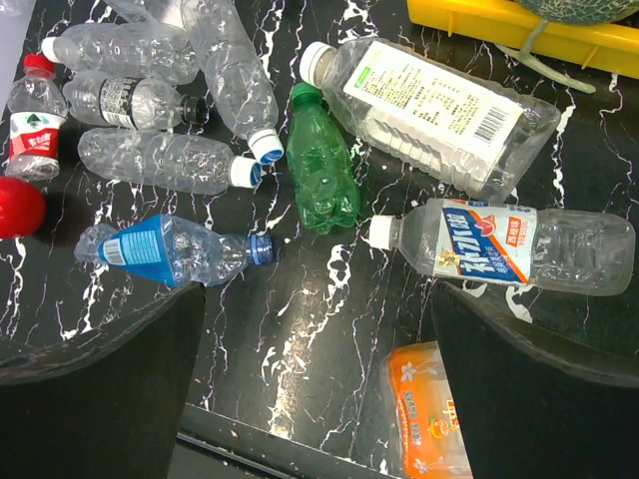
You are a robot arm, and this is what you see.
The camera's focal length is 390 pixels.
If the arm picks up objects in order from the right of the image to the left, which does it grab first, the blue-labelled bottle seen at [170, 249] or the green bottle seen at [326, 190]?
the green bottle
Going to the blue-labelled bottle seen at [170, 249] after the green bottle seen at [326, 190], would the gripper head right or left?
left
